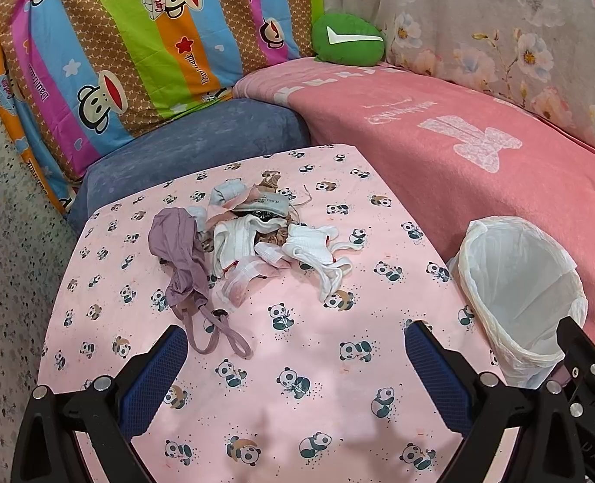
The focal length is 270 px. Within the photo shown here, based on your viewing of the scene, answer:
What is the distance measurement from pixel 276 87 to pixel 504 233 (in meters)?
0.824

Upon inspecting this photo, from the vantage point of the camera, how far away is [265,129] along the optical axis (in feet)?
2.451

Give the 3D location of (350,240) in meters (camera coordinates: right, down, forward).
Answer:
(0.074, -0.002, 0.370)

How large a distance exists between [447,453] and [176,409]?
0.942 feet

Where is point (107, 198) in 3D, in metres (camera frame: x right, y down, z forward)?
(-0.493, -0.114, 0.561)

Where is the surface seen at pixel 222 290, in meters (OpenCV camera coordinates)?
(-0.095, 0.062, 0.326)

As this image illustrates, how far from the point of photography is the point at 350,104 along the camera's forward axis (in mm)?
626

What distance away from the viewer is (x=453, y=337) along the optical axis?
0.251m

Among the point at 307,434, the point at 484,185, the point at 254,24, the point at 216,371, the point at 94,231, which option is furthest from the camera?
the point at 254,24

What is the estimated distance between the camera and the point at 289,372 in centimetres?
25.4

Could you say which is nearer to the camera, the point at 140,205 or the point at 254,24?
the point at 140,205

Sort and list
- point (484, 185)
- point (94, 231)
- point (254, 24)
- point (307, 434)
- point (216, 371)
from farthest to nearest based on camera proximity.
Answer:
point (254, 24)
point (94, 231)
point (484, 185)
point (216, 371)
point (307, 434)

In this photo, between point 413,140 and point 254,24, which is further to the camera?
point 254,24

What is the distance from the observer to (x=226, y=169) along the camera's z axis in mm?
542

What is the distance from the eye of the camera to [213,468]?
183 millimetres

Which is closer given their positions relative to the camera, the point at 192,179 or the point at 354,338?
the point at 354,338

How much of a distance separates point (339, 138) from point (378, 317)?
51.8 cm

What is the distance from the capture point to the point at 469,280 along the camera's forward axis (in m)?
0.273

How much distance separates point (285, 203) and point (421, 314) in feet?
0.721

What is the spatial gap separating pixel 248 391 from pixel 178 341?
182 mm

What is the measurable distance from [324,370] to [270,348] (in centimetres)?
6.4

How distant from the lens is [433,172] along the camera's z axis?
46.1cm

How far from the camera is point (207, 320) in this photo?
306mm
